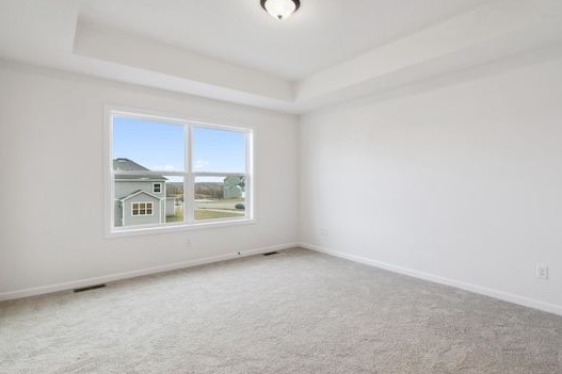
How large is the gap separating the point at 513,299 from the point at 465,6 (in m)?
2.75

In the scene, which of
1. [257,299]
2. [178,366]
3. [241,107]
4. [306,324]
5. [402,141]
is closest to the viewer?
[178,366]

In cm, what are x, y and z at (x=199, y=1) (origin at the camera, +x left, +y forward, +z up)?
(66, 267, 152)

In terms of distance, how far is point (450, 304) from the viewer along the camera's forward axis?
9.42 feet

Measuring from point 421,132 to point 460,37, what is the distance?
1.17 metres

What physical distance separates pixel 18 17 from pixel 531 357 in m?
4.36

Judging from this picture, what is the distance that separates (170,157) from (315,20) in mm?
2581

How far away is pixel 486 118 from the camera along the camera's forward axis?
311 cm

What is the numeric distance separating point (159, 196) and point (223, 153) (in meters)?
1.14

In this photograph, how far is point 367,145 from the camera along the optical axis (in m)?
4.38

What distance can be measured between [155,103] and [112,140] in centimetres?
68

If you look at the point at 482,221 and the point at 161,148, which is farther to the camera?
the point at 161,148

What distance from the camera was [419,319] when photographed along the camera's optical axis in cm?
258

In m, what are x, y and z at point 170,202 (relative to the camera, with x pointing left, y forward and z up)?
(1.50, 4.37, -0.22)

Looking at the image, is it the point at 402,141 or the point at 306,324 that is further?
the point at 402,141

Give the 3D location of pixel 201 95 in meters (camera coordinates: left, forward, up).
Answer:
(1.07, 4.36, 1.23)

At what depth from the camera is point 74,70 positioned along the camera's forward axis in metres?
3.53

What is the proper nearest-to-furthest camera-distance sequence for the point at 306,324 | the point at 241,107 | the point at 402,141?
1. the point at 306,324
2. the point at 402,141
3. the point at 241,107

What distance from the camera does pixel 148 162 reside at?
4.17 m

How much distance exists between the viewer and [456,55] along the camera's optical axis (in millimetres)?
2921

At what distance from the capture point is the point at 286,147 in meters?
5.40

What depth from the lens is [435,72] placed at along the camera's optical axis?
3.38 m

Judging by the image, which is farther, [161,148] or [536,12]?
[161,148]
